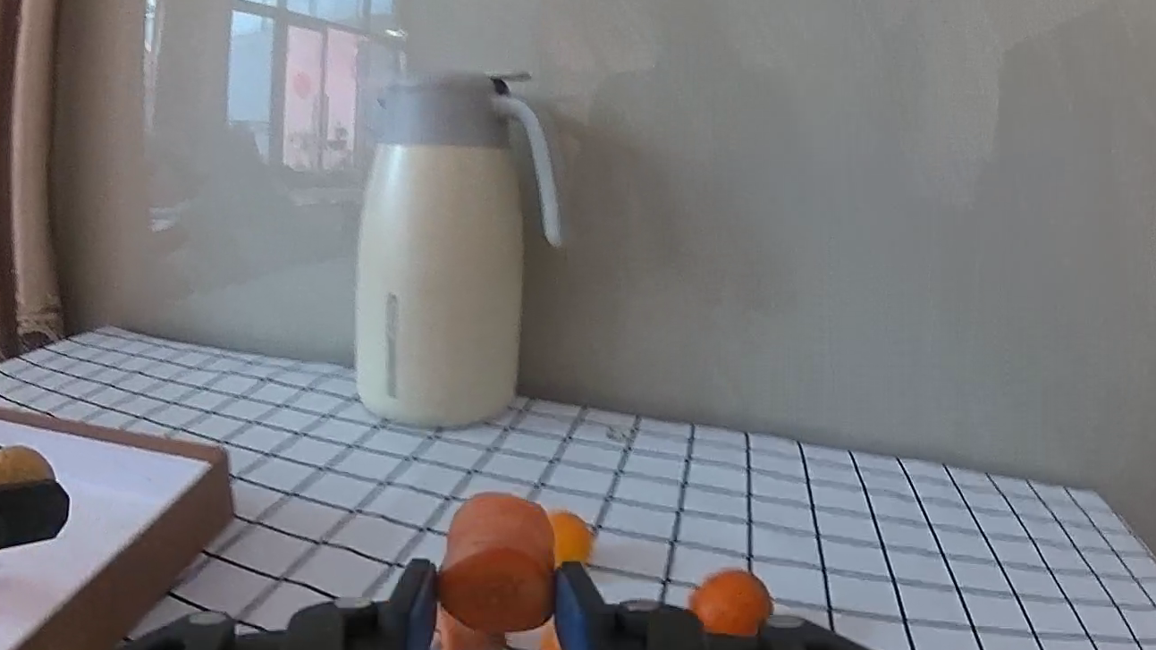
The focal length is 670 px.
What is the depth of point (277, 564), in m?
0.35
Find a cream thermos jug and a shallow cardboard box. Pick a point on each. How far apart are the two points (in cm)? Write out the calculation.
Cream thermos jug: at (440, 232), depth ≈ 46.8 cm
Shallow cardboard box: at (67, 612), depth ≈ 22.8 cm
Difference in the image plane ≈ 25.6 cm
Depth difference = 46.8 - 22.8 = 24.0 cm
Straight-line distance = √(difference in the image plane² + depth difference²) = √(25.6² + 24.0²) = 35.1 cm
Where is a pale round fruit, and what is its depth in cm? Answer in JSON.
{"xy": [8, 466], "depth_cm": 16.7}
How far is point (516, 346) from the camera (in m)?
0.54
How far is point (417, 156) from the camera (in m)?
0.46
